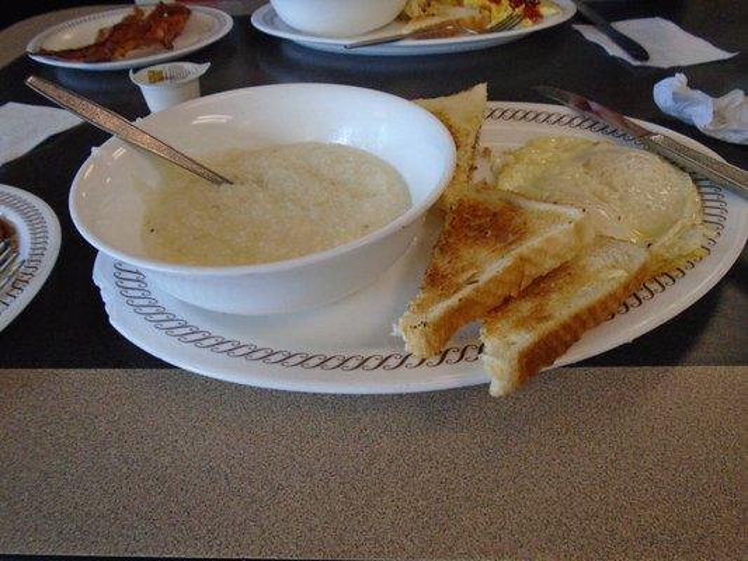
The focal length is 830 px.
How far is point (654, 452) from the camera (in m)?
0.277
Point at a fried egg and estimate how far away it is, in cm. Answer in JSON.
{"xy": [611, 192], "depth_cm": 36.7}
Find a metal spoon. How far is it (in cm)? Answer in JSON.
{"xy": [119, 126], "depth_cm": 34.8}
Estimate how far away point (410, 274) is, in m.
0.339
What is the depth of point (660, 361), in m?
0.305
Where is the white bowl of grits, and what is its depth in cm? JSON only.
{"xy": [275, 199], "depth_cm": 35.1}
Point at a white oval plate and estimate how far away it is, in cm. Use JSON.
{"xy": [90, 25], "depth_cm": 65.8}
